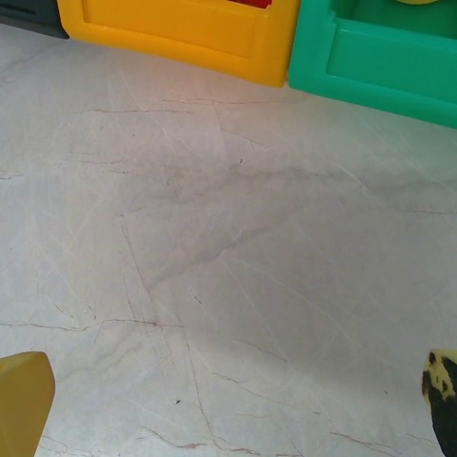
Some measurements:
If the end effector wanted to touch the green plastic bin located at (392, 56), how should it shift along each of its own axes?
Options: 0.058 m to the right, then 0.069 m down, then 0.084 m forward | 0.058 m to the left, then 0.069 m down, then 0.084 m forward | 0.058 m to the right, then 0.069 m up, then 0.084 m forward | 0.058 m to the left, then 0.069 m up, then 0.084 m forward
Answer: 0.058 m to the right, then 0.069 m up, then 0.084 m forward
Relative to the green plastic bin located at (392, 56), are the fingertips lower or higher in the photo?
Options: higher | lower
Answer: lower
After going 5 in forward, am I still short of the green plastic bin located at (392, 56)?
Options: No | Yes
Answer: No
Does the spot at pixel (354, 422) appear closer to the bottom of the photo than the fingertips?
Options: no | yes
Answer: yes
